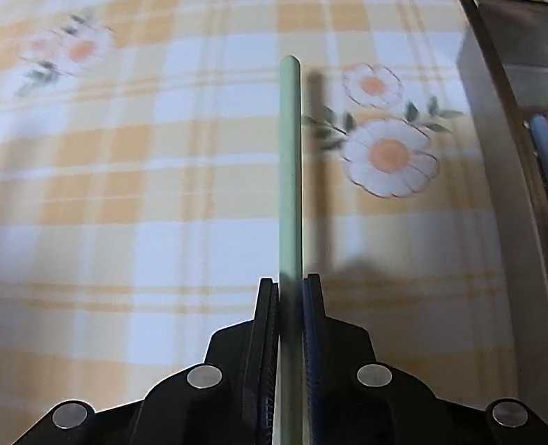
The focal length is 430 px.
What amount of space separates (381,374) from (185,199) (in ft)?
0.369

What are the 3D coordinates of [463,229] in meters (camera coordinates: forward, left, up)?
(0.155, -0.073, -0.004)

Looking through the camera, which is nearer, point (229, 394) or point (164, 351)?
point (229, 394)

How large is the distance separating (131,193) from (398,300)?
4.44 inches

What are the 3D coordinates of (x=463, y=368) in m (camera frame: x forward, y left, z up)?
(0.135, -0.066, -0.052)

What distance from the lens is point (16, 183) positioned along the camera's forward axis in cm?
17.8

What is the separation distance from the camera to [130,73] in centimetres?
20.0

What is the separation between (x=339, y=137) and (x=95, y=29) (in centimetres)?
15.9

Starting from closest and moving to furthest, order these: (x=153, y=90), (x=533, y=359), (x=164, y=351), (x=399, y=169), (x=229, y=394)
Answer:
(x=229, y=394) → (x=533, y=359) → (x=164, y=351) → (x=399, y=169) → (x=153, y=90)

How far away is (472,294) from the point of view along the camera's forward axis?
145 millimetres

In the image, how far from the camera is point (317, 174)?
16.9cm

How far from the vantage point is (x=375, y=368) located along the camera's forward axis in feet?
0.265

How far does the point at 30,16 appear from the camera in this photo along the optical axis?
235 millimetres

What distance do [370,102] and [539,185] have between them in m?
0.088

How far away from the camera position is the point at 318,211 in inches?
6.39

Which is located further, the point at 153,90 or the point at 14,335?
the point at 153,90

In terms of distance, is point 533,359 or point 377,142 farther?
point 377,142

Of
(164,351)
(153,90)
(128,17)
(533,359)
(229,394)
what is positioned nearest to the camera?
(229,394)

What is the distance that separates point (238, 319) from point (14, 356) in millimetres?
94

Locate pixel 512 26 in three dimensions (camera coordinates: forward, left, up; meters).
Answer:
(0.165, -0.112, 0.091)

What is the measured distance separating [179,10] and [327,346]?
20.4cm

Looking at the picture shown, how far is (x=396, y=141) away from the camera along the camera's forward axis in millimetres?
173

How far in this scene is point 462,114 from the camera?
0.580 ft
